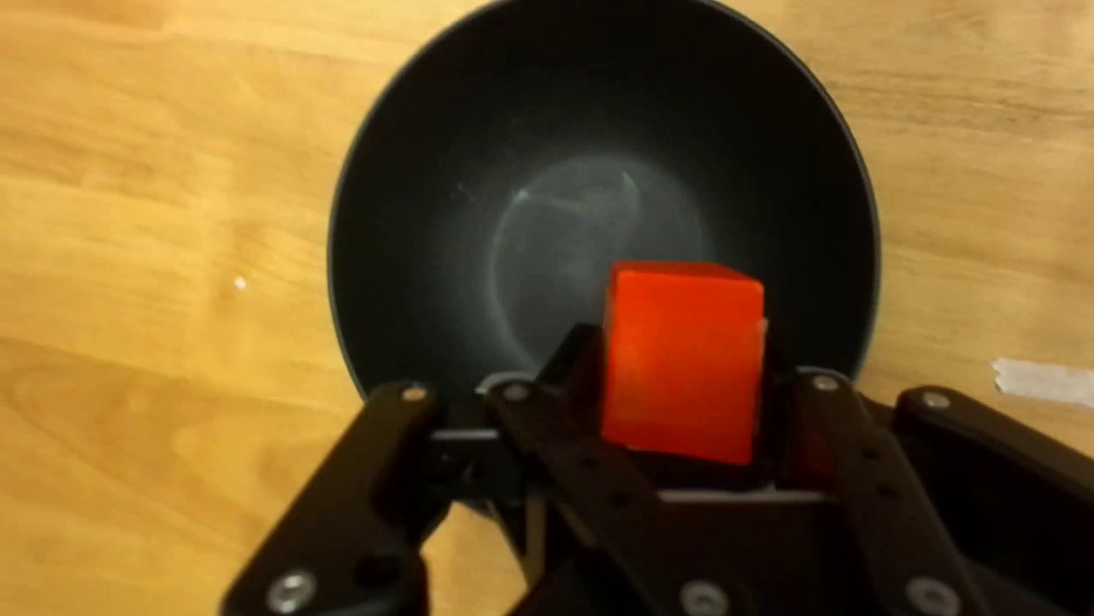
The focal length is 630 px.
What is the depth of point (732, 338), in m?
0.139
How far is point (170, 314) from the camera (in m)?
0.293
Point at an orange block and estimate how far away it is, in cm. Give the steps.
Location: (685, 328)
Endpoints: (606, 352), (761, 367)
Apparent size = sqrt((761 - 606)^2 + (367 - 352)^2) = 156 px
True size ≈ 3.4 cm
Distance = focal length * true size / apparent size = 630 * 3.4 / 156 = 13.7 cm
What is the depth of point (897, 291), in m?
0.239
